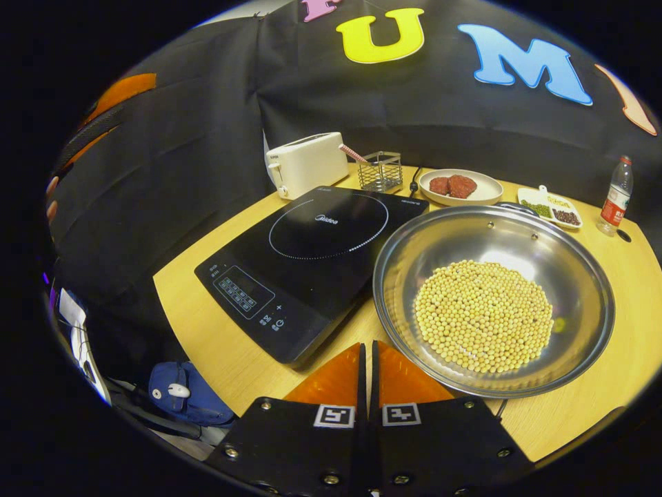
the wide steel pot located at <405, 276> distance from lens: 0.241m
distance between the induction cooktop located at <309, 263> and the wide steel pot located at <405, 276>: 0.118m
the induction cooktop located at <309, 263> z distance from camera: 0.275m
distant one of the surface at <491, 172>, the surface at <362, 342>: the surface at <491, 172>
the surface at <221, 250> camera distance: 0.332m
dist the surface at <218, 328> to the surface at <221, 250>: 0.137m
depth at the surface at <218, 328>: 0.272m
